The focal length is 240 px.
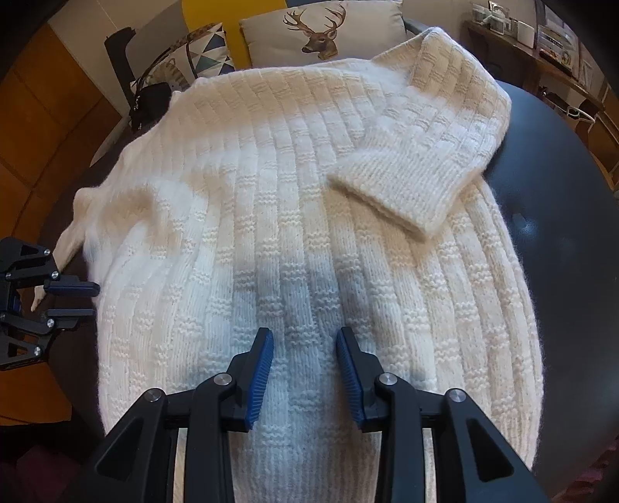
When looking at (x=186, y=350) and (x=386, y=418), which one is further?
(x=186, y=350)

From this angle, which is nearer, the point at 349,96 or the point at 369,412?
the point at 369,412

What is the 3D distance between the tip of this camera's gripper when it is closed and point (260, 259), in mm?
53

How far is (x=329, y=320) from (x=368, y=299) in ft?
0.08

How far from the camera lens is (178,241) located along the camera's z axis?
0.15 metres

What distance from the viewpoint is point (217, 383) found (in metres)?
0.07

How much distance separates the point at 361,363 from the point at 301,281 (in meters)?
0.06

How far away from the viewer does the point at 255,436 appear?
0.10 metres

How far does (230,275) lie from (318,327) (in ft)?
0.20

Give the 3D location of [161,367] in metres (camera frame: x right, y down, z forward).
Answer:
(-0.079, 0.054, 0.106)

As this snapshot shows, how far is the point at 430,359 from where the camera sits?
0.335ft

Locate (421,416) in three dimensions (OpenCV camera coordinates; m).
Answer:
(0.039, 0.049, 0.061)

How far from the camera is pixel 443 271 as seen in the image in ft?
0.39

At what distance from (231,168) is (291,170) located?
0.06 metres

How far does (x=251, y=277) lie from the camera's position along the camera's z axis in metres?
0.14

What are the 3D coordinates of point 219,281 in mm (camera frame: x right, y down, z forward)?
(-52, 7, 138)

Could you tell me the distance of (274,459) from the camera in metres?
0.09

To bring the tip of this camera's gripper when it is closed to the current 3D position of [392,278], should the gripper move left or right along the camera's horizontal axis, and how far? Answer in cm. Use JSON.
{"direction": "right", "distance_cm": 4.7}

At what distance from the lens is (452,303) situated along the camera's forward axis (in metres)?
0.11

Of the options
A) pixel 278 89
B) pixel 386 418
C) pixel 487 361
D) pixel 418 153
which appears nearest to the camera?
pixel 386 418

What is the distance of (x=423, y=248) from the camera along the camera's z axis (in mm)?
127

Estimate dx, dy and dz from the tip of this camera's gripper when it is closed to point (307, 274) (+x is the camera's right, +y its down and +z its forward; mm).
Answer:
(0, -33, 6)

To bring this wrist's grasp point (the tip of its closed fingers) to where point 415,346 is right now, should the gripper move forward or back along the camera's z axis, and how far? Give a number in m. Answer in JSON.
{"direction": "back", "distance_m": 0.023}

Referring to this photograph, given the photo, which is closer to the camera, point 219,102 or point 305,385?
point 305,385

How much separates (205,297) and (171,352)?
3.8cm

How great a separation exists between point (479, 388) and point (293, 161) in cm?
20.0

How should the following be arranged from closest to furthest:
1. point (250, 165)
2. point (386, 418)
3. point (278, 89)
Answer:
1. point (386, 418)
2. point (250, 165)
3. point (278, 89)
